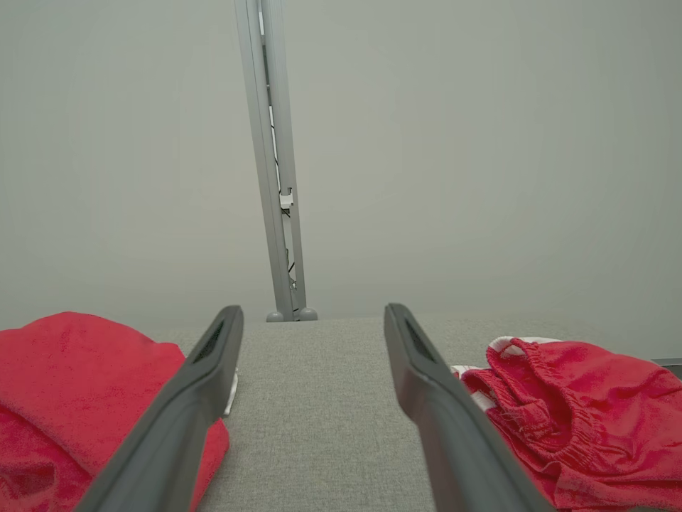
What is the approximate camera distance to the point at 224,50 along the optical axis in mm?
601

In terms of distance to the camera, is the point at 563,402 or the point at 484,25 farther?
the point at 484,25

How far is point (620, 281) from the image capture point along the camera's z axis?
768 millimetres

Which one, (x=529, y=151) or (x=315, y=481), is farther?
(x=529, y=151)

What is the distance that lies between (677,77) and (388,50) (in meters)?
0.51

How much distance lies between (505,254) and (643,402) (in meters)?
0.49

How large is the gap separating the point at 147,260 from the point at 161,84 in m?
0.34

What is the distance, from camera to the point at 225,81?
61.6 cm

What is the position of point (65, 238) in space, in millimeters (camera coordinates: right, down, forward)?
(-572, -38, 677)

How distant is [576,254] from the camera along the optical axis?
747 millimetres

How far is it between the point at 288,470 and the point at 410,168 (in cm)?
57.4

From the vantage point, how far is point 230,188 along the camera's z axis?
0.67 m

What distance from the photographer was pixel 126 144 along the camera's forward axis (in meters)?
0.63

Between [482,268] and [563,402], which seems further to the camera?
[482,268]

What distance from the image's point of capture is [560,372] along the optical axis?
293 millimetres

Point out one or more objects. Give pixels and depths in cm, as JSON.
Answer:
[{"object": "red garment", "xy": [68, 384], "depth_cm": 21.1}]

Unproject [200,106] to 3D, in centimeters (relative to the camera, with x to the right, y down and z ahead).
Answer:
(-25.1, -26.6, 62.4)

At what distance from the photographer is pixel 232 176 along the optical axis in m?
0.67
